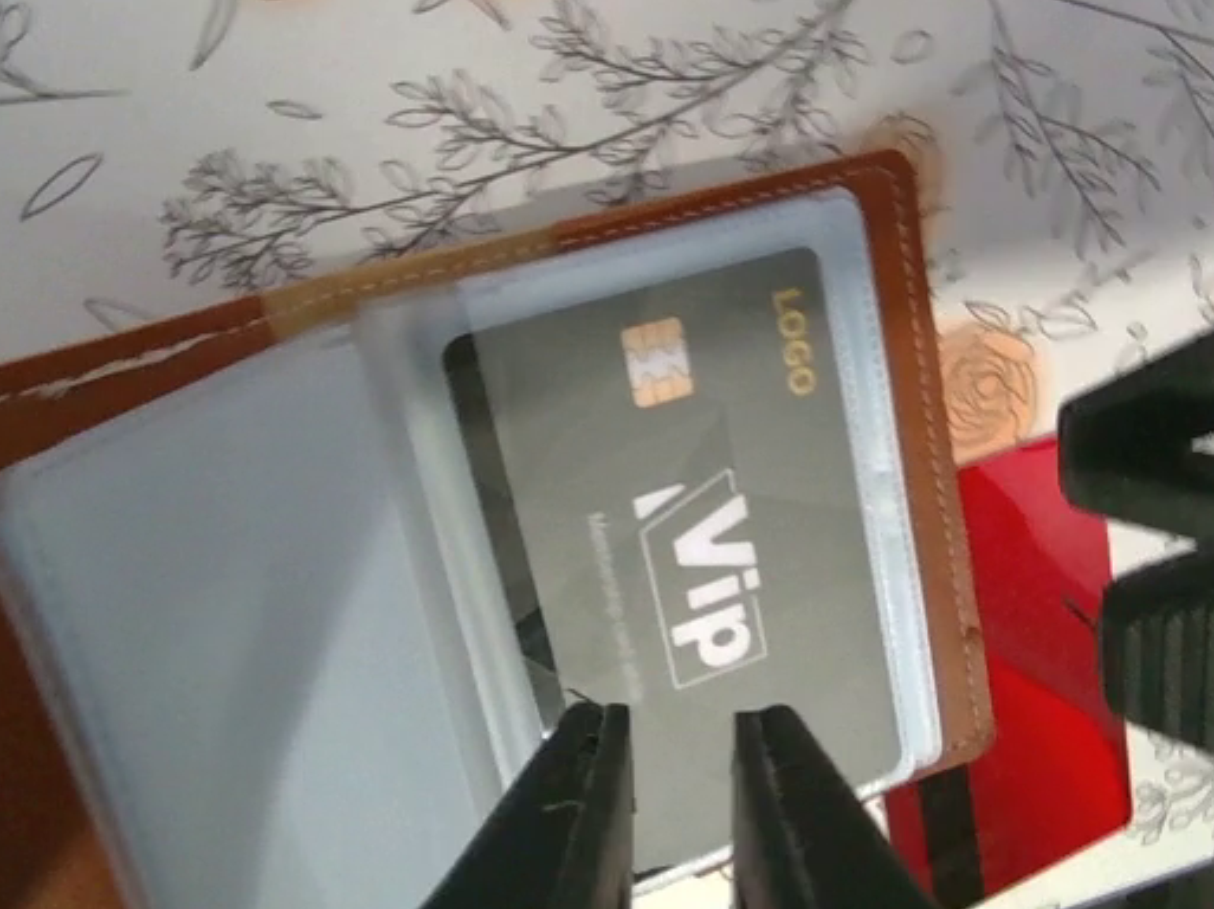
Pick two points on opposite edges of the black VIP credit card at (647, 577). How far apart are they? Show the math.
True span: about 5.3 cm
Opposite edges: (512, 614), (862, 521)
Span in the image = sqrt((862 - 512)^2 + (614 - 521)^2) = 362 px
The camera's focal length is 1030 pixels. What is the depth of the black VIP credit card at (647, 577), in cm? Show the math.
Depth = focal length * true span / span in the image = 1030 * 5.3 / 362 = 15.1 cm
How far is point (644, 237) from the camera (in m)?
0.139
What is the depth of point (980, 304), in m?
0.169
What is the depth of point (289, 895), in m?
0.128
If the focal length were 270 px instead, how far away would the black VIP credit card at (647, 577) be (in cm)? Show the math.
Depth = focal length * true span / span in the image = 270 * 5.3 / 362 = 4.0 cm
